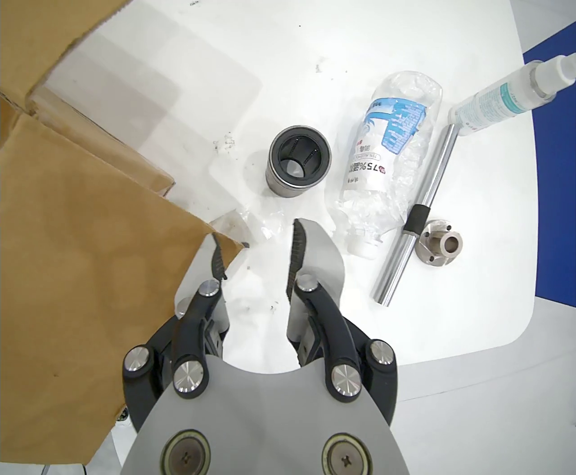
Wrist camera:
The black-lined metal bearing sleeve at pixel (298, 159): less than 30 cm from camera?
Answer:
yes
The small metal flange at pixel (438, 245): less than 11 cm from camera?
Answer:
no
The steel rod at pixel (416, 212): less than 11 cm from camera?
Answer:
no
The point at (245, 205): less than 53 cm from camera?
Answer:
yes
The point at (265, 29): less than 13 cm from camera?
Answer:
no
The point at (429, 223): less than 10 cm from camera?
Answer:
no
